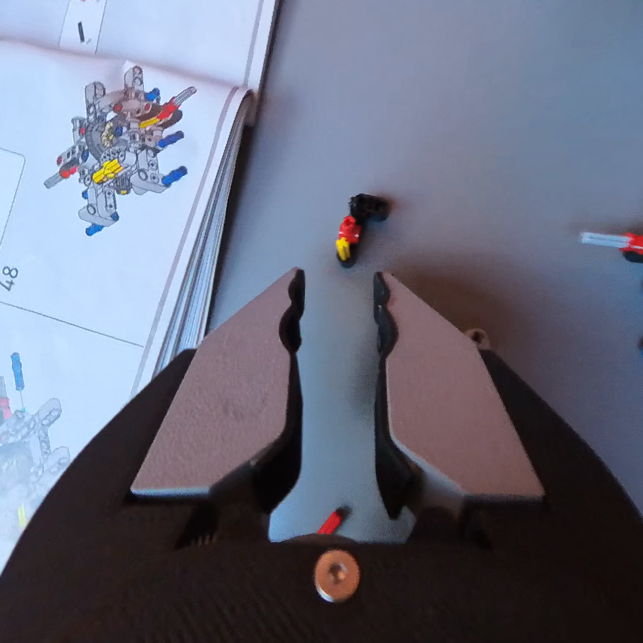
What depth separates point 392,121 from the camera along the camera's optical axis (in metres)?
0.169

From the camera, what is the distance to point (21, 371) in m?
0.162

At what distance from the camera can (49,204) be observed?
16.2 cm

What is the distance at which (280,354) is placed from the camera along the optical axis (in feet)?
0.307

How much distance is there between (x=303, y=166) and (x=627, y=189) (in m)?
0.142

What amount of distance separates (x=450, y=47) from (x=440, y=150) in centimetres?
5.1

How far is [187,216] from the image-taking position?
15.7 centimetres

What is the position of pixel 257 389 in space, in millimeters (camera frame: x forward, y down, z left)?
(85, 14, 14)

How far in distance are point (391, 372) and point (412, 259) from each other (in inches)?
3.42

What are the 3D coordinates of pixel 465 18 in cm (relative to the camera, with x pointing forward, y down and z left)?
(17.1, -14.3, -6.8)

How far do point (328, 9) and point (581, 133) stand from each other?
13.1 centimetres

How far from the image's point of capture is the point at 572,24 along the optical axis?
0.545 ft

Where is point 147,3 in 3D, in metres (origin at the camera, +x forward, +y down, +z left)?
(0.179, -0.150, 0.081)

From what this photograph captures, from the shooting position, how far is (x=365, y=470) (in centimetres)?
15.4

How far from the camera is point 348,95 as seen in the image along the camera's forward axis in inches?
6.76

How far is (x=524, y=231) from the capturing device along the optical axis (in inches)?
6.25

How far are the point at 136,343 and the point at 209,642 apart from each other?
130 mm
